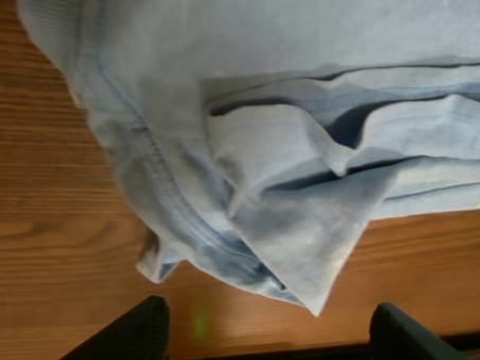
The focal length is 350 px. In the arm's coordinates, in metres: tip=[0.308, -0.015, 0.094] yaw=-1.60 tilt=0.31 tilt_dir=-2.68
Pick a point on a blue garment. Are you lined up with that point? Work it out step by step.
Blue garment: at (300, 118)
Where the gripper would land: (246, 160)
Gap right in the picture: about 0.022 m
Gap up in the picture: about 0.019 m
Picture right, in the arm's axes = (cos(yaw), sin(yaw)) = (cos(-1.60), sin(-1.60)) = (-0.029, -1.000)
Picture up, in the arm's axes = (-sin(yaw), cos(yaw)) = (1.000, -0.029)
Move = gap right * picture right + gap up * picture up = 0.022 * (-0.029, -1.000) + 0.019 * (1.000, -0.029) = (0.018, -0.023) m
Target = tip + move = (0.308, -0.015) + (0.018, -0.023) = (0.326, -0.038) m
Distance to move = sqrt(0.018^2 + (-0.023)^2) = 0.029 m
Lined up (within 0.02 m)? 0.029 >= 0.02, so no
